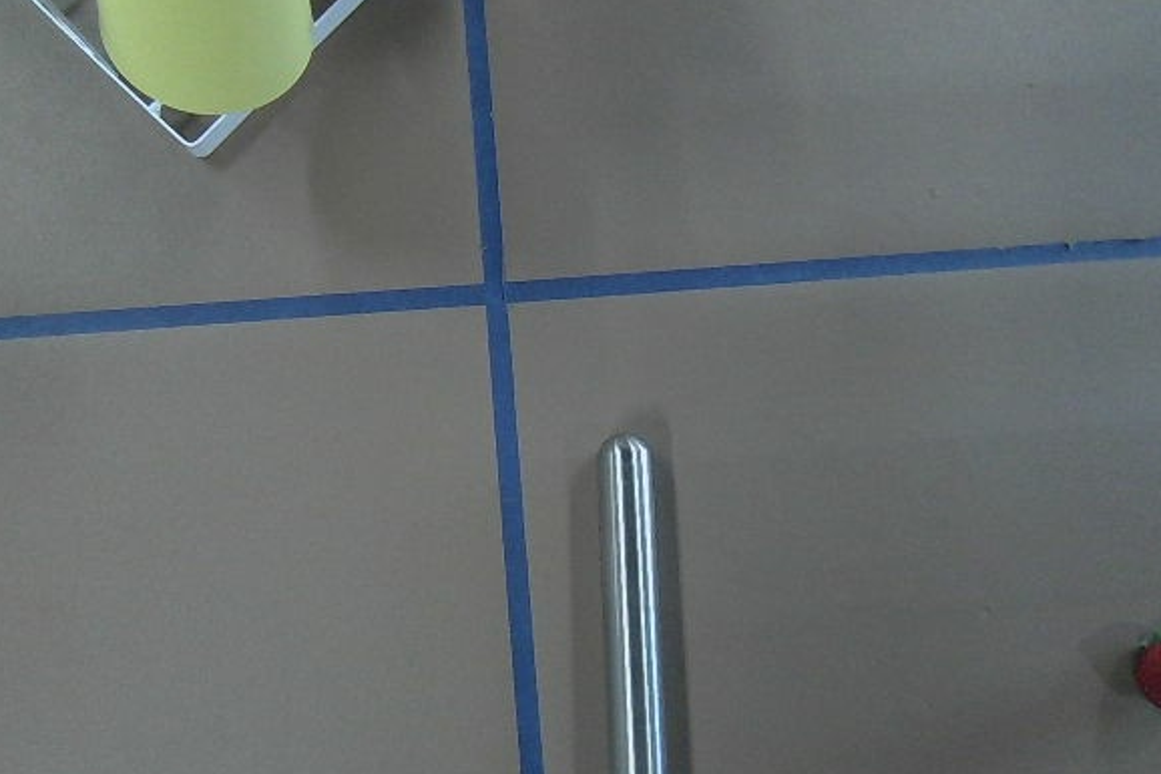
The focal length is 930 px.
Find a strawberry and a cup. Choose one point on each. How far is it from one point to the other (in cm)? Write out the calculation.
Strawberry: pixel (1157, 690), depth ≈ 39.4 cm
Cup: pixel (201, 7), depth ≈ 31.0 cm
Gap in the image plane ≈ 45.2 cm
Depth gap = 39.4 - 31.0 = 8.4 cm
Distance = √(gap in the image plane² + depth gap²) = √(45.2² + 8.4²) = 46.0 cm
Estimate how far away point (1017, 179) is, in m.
0.434
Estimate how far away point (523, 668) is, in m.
0.407
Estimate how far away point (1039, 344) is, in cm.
42.7
